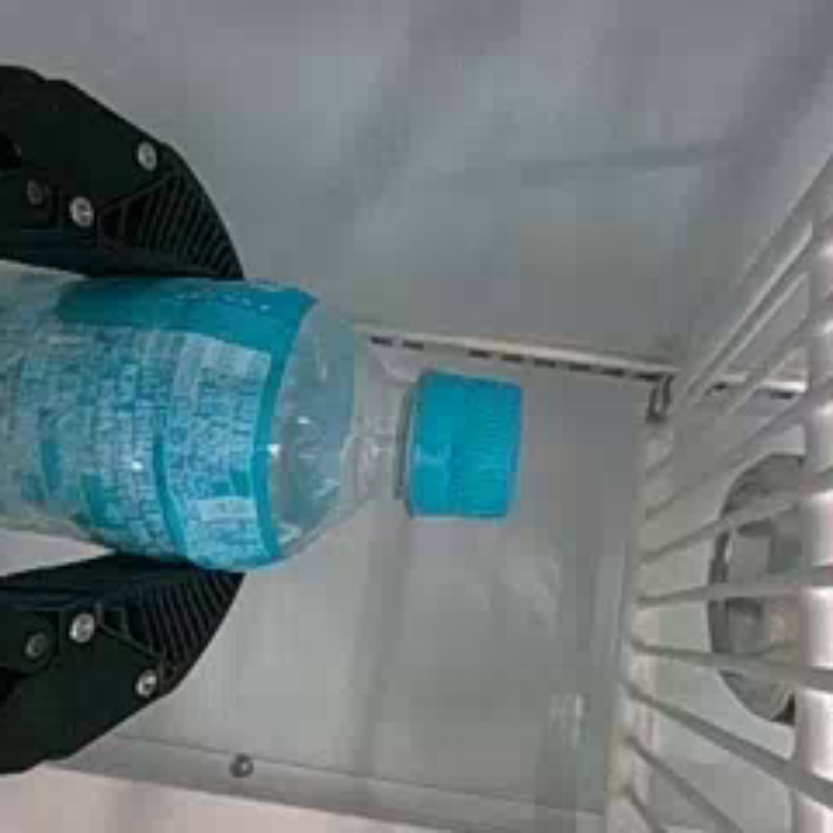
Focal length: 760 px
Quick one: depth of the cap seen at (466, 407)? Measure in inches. Around 6.5 inches.
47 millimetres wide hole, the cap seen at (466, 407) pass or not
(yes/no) Yes.
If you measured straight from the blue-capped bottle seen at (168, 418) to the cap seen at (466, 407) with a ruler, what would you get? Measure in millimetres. Around 60 millimetres.
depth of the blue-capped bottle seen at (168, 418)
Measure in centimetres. Around 14.4 centimetres.
